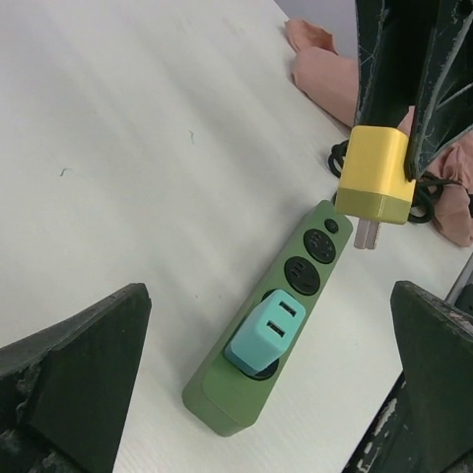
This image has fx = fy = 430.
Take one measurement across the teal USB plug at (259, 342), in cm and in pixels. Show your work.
Physical size ≈ 5.7 cm
Endpoints: (240, 368), (294, 298)
Size in pixels = sqrt((294 - 240)^2 + (368 - 298)^2) = 88 px
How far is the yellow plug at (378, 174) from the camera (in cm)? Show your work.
Physical size ≈ 6.3 cm
Endpoints: (364, 249), (388, 127)
Size in pixels = sqrt((388 - 364)^2 + (249 - 127)^2) = 124 px
Depth = focal length * physical size / size in pixels = 430 * 6.3 / 124 = 21.8 cm
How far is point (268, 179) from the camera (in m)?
0.453
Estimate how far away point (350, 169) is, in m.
0.210
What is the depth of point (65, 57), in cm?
38.1
